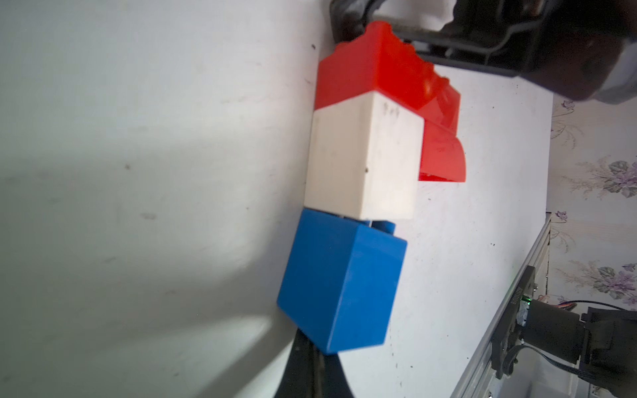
Operator: Checking: how far is the point at x=320, y=198 from my camera right now, in inches? Reply in plain English.
Robot: Roughly 3.4 in.
Operator: Give the depth of the point at x=562, y=160 relative to the camera. [inches] Reply in plain English.
Robot: 19.8 in or so.
Operator: Estimate how far from the lens the point at x=266, y=360 is. [inches] Reply in plain English.
Robot: It's about 3.6 in away.
Operator: Depth reading at the point at x=462, y=209, in inches? Reply in plain English.
Robot: 7.9 in, roughly.
Operator: Can you estimate how far the point at x=453, y=59 is from the point at x=320, y=198, in inches? Reply in plain English.
Robot: Just about 3.0 in.
Operator: What distance is the point at x=468, y=382 from the camera at, in inches? Reply in plain English.
Robot: About 10.3 in from the camera.
Operator: How far is the point at x=562, y=160 away from the point at x=468, y=382, in inches? Reply in plain English.
Robot: Somewhere around 20.8 in.
Operator: Given the point at x=453, y=59 and the point at x=94, y=74, return the one farther from the camera. Reply in plain English.
Robot: The point at x=453, y=59, I'd say.
